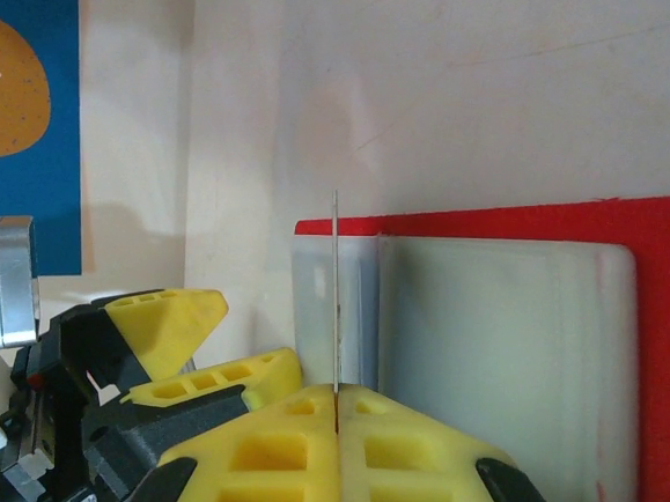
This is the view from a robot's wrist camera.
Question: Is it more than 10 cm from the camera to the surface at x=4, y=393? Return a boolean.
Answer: true

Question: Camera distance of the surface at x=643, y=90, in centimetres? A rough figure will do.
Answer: Looks like 7 cm.

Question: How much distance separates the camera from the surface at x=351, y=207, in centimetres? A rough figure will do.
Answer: That's 16 cm.

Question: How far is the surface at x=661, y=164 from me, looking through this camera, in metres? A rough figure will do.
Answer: Approximately 0.07 m.

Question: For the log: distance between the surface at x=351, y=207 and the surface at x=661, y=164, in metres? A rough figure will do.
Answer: Just about 0.10 m.

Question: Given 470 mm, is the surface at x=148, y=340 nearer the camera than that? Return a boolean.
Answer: true

